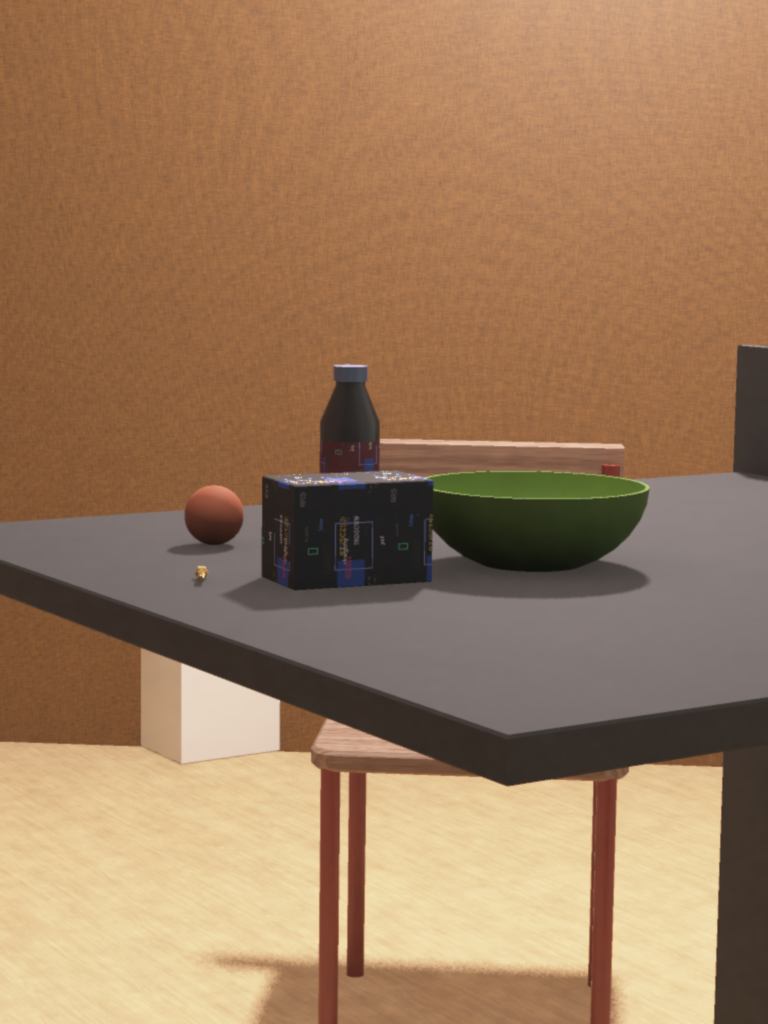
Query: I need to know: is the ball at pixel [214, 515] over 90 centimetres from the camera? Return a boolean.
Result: True
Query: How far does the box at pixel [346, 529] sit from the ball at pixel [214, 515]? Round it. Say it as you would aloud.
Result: Twenty-two centimetres
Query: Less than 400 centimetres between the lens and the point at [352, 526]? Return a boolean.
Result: True
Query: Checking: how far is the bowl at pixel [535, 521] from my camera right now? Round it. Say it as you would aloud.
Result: One hundred seventy-two centimetres
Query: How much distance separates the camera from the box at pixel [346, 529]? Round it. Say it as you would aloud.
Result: One hundred sixty-nine centimetres
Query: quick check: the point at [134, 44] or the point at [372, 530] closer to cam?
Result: The point at [372, 530]
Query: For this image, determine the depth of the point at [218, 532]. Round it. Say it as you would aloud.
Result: One hundred eighty-eight centimetres
